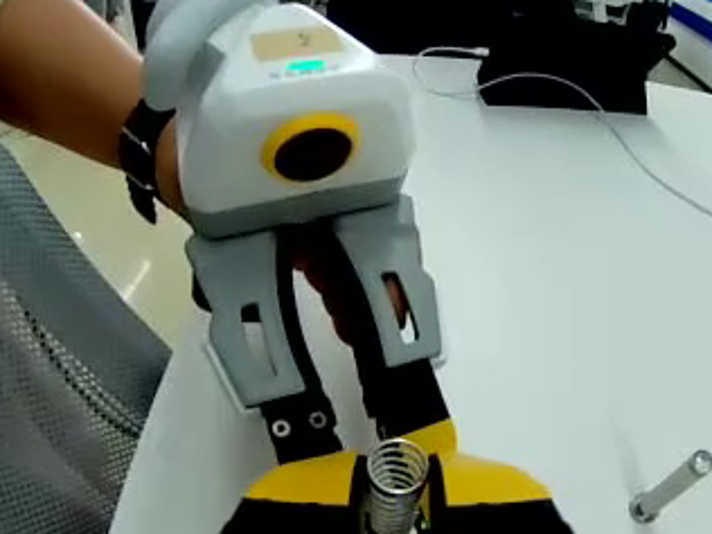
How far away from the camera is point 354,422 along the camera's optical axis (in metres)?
0.24

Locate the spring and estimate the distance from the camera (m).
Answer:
[390,487], 0.120 m

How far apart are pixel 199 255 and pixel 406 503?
0.10 metres

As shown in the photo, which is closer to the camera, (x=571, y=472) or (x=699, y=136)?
(x=571, y=472)

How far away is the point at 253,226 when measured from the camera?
15.9cm

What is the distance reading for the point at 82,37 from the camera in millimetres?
208

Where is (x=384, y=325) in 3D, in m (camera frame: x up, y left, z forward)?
(-0.020, -0.009, 0.161)

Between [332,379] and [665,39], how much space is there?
0.52m

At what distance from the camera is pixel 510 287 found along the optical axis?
0.994 feet

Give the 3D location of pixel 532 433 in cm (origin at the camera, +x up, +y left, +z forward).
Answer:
(-8.8, -8.9, 22.4)

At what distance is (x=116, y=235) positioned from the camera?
1615 millimetres

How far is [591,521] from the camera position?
0.602 ft

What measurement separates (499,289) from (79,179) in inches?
85.78

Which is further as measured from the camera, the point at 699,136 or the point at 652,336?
the point at 699,136

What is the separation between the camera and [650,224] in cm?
34.6

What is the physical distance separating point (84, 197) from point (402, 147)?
2084 millimetres

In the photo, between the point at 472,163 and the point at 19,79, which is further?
the point at 472,163

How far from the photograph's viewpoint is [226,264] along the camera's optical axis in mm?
159
